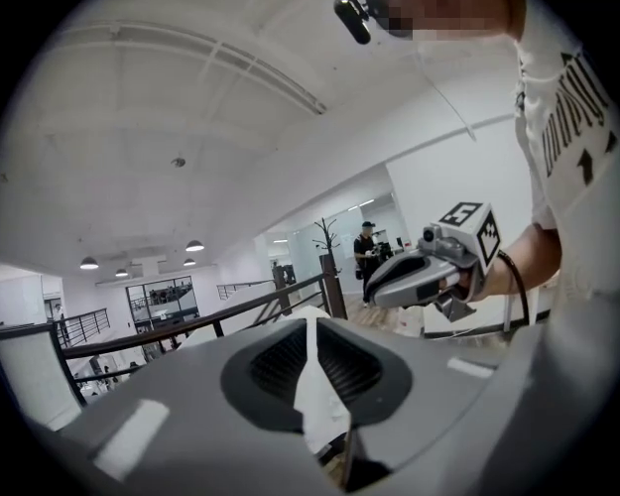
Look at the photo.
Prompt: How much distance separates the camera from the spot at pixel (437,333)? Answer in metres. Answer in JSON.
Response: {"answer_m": 1.3}

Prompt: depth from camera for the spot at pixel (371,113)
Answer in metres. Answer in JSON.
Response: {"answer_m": 1.4}

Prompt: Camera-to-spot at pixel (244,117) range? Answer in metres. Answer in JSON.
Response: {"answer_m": 1.8}

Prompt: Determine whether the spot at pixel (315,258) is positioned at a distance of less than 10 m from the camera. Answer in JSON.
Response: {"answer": true}

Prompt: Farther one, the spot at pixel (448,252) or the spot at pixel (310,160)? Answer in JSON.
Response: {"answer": "spot at pixel (310,160)"}

